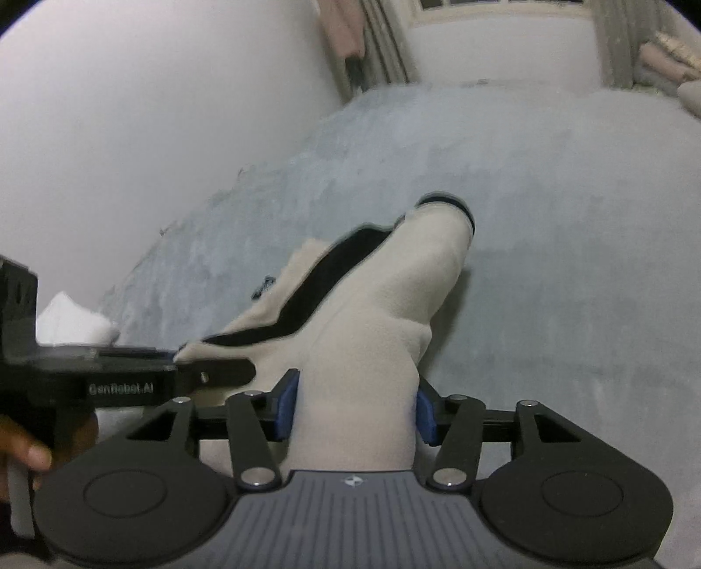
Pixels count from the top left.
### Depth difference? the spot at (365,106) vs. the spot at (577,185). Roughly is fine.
78 centimetres

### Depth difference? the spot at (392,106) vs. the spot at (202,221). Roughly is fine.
41 centimetres

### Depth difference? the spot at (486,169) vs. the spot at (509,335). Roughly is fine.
19 centimetres

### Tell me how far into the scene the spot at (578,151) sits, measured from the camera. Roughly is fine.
37 centimetres

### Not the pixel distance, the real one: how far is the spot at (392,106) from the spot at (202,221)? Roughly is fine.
78 centimetres

